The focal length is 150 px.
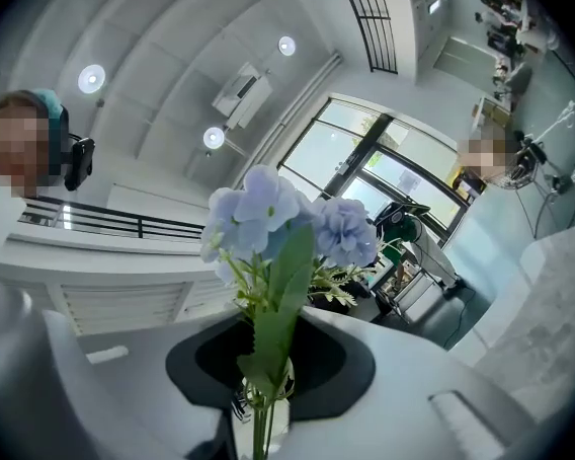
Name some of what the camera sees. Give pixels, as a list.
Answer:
- blue heads (280, 218)

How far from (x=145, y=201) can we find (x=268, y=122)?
3959mm

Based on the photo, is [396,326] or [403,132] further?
[403,132]

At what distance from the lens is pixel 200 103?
9.750 feet

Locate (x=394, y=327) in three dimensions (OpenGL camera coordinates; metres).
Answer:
(1.588, -1.418, -1.791)

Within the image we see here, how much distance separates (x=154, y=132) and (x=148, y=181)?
134.0 centimetres

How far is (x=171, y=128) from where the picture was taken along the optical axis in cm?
289.1

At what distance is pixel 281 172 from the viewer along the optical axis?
13.908ft

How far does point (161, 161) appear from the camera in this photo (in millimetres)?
3179

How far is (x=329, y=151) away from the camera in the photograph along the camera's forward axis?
3584mm

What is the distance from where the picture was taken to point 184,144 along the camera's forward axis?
336.8cm

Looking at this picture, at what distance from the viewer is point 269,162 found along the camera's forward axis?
4.076 m

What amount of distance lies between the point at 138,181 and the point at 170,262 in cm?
320.0

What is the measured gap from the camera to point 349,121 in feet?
11.071

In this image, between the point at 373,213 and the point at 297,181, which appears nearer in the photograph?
the point at 373,213

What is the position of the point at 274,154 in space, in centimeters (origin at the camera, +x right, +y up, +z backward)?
(-33.5, 212.2, -403.7)

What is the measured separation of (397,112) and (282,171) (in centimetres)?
325.3

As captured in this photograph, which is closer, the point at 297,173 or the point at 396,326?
the point at 396,326
